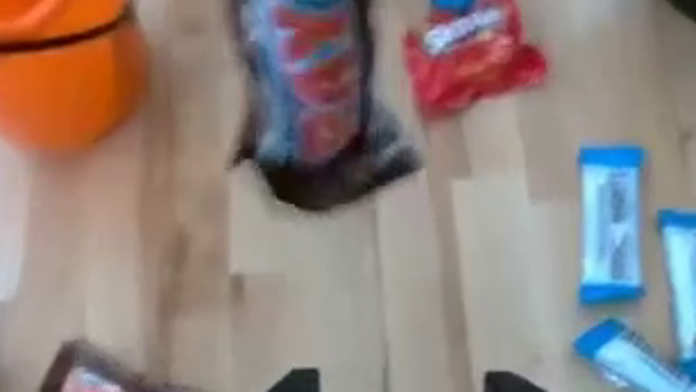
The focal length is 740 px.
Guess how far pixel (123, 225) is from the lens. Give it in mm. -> ~447 mm
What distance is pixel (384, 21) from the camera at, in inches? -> ~19.1 in
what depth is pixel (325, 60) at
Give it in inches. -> ~4.2 in
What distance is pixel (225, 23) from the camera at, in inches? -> ~19.8 in
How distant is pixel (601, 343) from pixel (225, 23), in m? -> ~0.314 m
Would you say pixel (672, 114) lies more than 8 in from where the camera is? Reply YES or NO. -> YES
